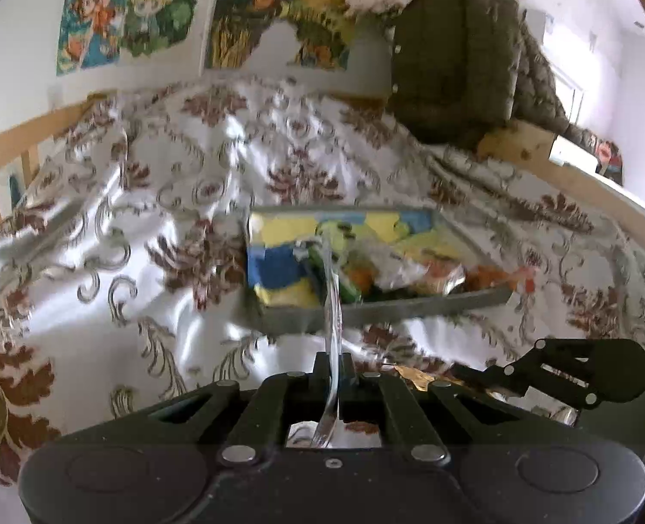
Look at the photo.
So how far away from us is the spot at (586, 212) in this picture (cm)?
Looks like 48.1 cm.
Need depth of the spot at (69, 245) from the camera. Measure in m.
Its depth is about 0.239 m.
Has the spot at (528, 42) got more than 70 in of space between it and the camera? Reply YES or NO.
NO
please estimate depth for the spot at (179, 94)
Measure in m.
The camera is 0.657 m from the spot at (179, 94).
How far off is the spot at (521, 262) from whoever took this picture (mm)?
It's about 499 mm away.
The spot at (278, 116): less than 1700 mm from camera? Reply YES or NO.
YES
